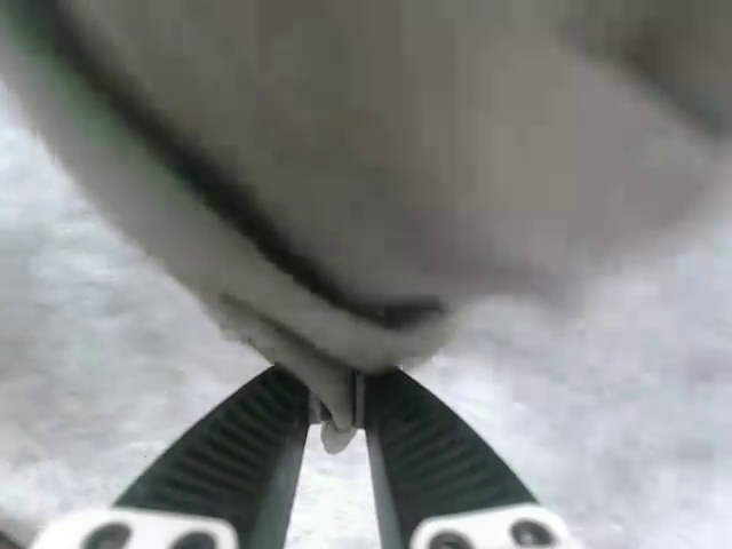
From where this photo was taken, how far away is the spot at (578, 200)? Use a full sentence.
The camera sees the spot at (578, 200) at a depth of 11.4 centimeters.
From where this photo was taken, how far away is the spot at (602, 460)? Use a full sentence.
The camera sees the spot at (602, 460) at a depth of 16.8 centimeters.
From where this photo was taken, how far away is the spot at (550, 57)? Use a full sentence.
The camera sees the spot at (550, 57) at a depth of 10.0 centimeters.
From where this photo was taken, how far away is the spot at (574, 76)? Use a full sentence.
The camera sees the spot at (574, 76) at a depth of 10.1 centimeters.
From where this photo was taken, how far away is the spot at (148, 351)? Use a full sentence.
The camera sees the spot at (148, 351) at a depth of 15.6 centimeters.
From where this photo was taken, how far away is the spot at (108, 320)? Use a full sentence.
The camera sees the spot at (108, 320) at a depth of 15.0 centimeters.
